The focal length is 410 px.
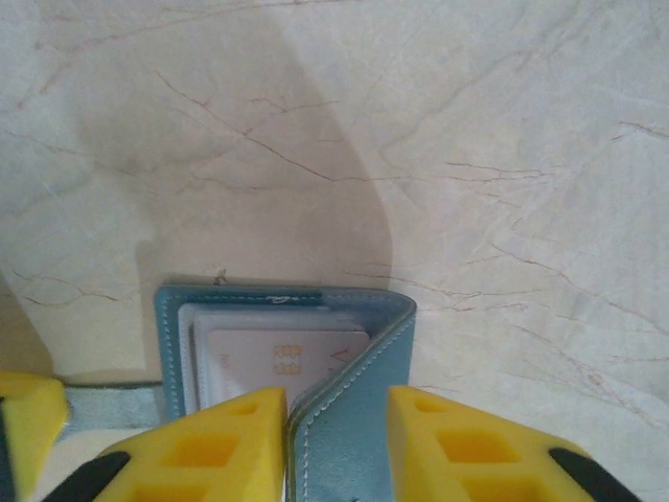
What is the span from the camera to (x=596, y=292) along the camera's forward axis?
14.3 centimetres

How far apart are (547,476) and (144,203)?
12.8 centimetres

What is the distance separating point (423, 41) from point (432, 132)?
0.026 m

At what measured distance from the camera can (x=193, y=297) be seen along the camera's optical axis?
14.2 centimetres

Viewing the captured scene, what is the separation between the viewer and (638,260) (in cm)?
13.9

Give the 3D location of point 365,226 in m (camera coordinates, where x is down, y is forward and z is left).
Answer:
(-0.009, 0.136, -0.012)

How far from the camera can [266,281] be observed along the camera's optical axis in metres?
0.143

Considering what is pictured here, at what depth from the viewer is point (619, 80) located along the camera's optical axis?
0.120m

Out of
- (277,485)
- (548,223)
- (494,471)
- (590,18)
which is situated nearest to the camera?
(494,471)

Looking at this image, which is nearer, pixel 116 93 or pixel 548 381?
pixel 116 93

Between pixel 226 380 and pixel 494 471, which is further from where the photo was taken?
pixel 226 380

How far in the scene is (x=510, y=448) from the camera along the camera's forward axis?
6.4 centimetres

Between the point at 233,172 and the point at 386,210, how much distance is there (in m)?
0.050

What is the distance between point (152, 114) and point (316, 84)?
2.00 inches

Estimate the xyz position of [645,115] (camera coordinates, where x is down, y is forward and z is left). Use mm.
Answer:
(-41, 123, -96)

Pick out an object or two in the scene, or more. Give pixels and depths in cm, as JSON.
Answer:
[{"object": "card holder", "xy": [172, 336], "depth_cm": 14.5}]

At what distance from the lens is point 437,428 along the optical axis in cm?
7.0

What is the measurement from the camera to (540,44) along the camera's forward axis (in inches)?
4.60
